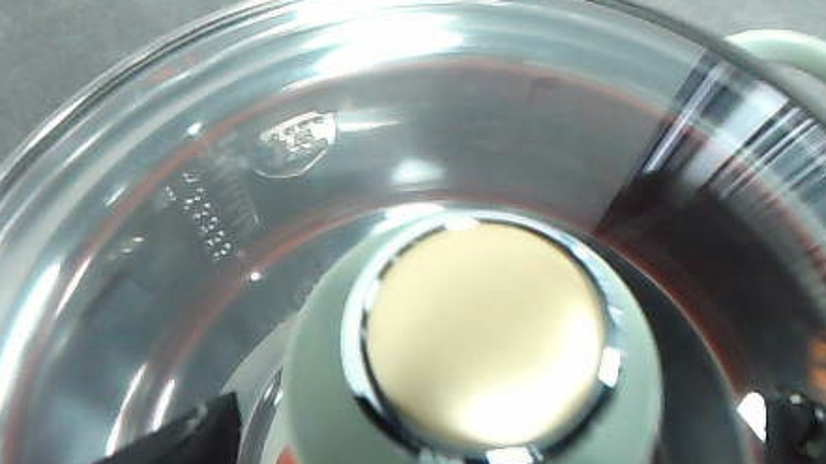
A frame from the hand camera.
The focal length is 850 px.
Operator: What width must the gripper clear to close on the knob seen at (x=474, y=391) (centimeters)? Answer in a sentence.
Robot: The width of the knob seen at (x=474, y=391) is 4.1 centimeters.
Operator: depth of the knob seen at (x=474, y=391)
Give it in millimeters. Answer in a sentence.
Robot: The knob seen at (x=474, y=391) lies at roughly 138 millimeters from the camera.
